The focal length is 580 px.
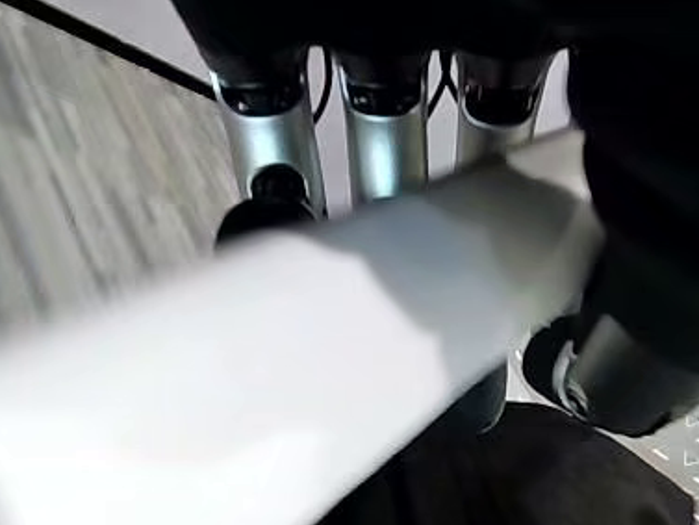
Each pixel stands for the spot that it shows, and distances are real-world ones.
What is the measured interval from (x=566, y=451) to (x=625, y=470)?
0.052ft

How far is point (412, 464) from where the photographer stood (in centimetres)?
10.6

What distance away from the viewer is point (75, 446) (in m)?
0.06

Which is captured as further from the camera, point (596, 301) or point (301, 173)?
point (301, 173)

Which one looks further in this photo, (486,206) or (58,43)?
(58,43)

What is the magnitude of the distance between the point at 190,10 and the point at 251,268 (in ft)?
0.12

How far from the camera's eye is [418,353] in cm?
8.1

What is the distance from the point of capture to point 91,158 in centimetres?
130.2

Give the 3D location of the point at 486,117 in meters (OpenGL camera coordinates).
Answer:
(0.027, 0.029, -0.116)

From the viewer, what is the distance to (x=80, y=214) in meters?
1.17

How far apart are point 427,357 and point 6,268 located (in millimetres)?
1042

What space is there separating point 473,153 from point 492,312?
5.1 cm

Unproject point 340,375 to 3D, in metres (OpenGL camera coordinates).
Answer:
(-0.001, -0.015, -0.076)

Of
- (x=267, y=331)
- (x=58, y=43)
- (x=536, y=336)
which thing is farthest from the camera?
(x=58, y=43)

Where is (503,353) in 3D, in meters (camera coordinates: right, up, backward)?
(0.024, -0.014, -0.088)

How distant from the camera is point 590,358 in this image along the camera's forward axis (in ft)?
0.31

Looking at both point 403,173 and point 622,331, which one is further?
point 403,173

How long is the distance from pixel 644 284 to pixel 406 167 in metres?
0.07

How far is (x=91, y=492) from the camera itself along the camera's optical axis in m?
0.06

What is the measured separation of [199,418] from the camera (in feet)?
0.23

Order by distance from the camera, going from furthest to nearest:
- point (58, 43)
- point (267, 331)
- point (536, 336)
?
point (58, 43)
point (536, 336)
point (267, 331)

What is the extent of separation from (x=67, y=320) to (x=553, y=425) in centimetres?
10.0

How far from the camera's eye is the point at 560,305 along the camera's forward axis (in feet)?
0.31
